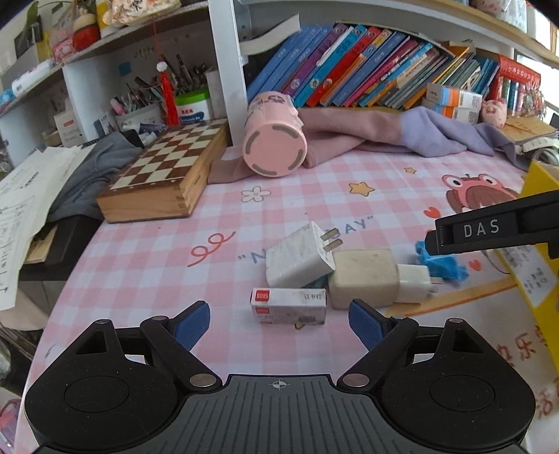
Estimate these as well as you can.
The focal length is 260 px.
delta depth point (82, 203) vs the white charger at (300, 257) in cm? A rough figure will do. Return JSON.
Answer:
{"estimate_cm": 12}
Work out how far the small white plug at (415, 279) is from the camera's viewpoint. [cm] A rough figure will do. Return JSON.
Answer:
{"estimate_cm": 19}
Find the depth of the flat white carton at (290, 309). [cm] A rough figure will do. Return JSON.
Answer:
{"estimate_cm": 18}
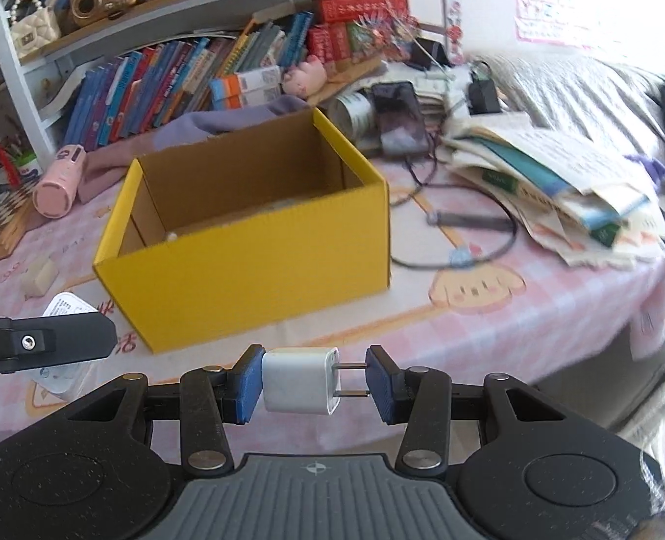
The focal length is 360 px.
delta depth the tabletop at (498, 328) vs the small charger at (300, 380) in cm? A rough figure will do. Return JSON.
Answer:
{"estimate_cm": 18}
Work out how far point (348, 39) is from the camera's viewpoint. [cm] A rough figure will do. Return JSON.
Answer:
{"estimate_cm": 75}
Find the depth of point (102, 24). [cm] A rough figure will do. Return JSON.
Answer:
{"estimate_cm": 48}
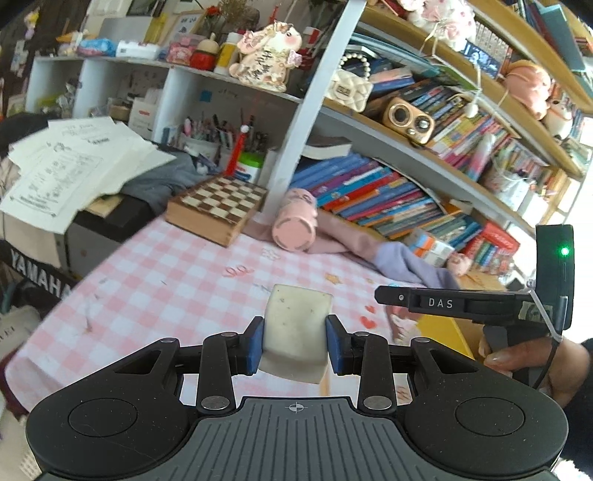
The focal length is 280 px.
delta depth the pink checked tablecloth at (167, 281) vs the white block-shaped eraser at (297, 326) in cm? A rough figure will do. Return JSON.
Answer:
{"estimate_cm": 25}
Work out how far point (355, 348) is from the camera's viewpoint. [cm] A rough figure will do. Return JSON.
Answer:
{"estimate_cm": 10}
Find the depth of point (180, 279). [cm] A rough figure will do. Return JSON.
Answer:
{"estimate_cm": 40}
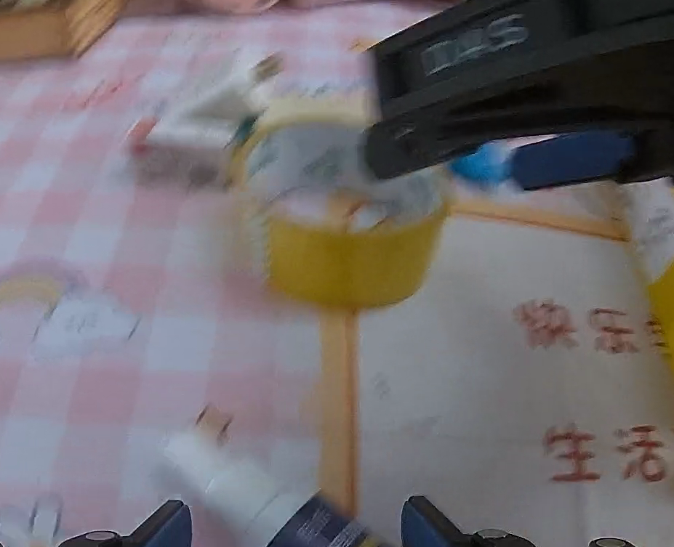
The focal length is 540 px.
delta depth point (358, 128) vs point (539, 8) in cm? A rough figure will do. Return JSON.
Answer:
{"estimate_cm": 17}
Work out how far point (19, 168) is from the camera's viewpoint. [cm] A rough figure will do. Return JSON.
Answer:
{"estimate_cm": 27}
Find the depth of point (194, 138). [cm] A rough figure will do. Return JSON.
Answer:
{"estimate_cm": 25}
